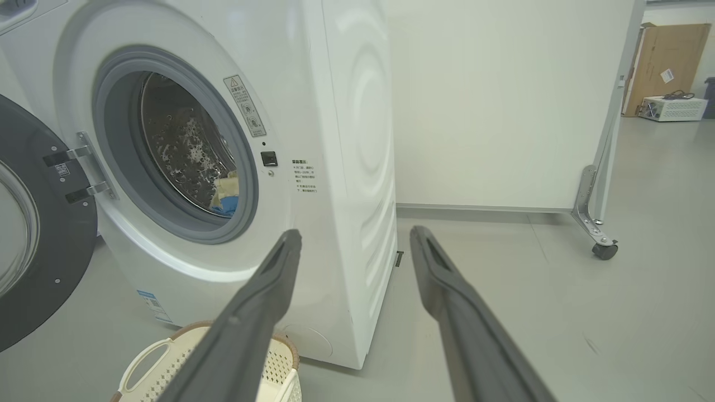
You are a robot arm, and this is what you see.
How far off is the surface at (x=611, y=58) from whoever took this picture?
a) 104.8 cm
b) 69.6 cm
b) 69.6 cm
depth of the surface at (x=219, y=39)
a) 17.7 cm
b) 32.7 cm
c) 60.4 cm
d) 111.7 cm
b) 32.7 cm
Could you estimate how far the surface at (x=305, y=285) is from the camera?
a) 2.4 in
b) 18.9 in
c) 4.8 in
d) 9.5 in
b) 18.9 in
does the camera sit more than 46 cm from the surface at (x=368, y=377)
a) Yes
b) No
a) Yes
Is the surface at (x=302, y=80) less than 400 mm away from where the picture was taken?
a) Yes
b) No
a) Yes
